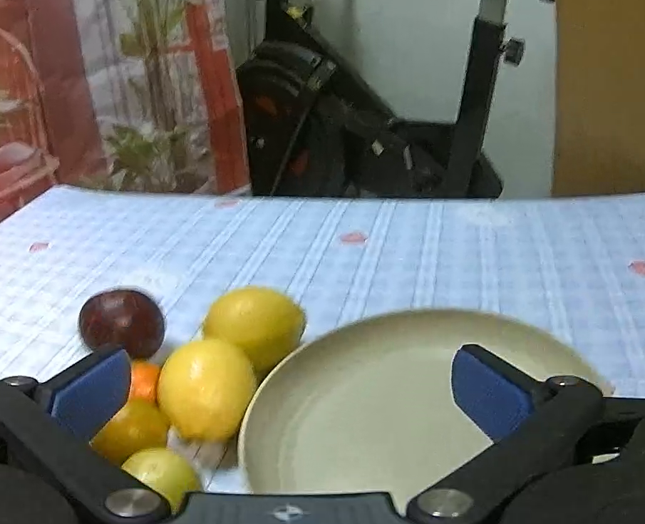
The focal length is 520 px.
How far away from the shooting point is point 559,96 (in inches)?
22.94

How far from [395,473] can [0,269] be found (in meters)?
0.47

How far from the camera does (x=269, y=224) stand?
529 millimetres

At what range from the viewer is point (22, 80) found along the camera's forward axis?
87.2 cm

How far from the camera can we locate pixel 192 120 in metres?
1.21

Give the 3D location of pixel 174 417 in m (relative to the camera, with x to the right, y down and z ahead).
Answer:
(-0.076, 0.083, 0.263)

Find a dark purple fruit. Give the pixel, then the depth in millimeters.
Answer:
[121, 319], 321 millimeters

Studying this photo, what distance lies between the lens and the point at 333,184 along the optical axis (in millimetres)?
1359

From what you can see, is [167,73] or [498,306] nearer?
[498,306]

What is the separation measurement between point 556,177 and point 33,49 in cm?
95.2

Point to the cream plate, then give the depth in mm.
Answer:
(363, 434), 276 mm

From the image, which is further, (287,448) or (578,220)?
(578,220)

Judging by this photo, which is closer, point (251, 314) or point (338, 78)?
point (251, 314)

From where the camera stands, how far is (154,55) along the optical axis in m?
1.08

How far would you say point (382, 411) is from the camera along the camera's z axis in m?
0.29

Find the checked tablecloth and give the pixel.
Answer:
[542,262]

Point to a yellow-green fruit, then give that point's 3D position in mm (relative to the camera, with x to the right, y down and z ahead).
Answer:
[158, 471], at (-73, 98, 222)

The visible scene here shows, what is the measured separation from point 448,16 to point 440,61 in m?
0.12

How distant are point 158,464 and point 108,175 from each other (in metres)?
0.99

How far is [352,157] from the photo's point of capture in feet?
4.35

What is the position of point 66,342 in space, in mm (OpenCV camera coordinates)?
(-199, 67, 378)
